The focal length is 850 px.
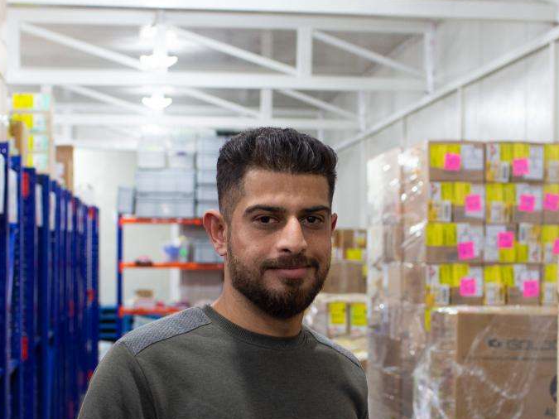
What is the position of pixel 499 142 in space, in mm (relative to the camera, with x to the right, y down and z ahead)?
(1421, -429, 5494)

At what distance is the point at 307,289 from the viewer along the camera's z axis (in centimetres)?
170

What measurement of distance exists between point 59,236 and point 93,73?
11.9 feet

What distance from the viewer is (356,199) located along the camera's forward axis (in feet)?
49.3

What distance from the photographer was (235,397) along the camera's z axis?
1.65 meters

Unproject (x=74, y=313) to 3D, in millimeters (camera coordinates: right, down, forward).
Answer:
(-2121, 1075, 8834)

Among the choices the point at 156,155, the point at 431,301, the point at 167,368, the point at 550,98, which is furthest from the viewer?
the point at 156,155

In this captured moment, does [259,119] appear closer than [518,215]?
No

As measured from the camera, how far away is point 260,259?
169cm

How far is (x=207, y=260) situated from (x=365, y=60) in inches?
173

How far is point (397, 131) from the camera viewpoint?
39.6 ft

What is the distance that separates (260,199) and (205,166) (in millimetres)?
9415

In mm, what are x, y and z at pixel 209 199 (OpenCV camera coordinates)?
(-900, -131, 10960)

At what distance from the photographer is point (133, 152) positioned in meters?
20.4

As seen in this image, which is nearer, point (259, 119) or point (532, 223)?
point (532, 223)

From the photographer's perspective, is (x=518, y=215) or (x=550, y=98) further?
(x=550, y=98)

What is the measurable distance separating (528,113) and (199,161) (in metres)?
4.79

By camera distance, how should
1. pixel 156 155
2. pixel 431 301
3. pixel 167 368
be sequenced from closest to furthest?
pixel 167 368 → pixel 431 301 → pixel 156 155

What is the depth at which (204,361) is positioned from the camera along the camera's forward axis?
167cm

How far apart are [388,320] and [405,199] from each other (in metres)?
0.84

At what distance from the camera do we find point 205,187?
1102cm

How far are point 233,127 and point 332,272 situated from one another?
5.50 metres

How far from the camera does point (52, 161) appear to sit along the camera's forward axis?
679 centimetres
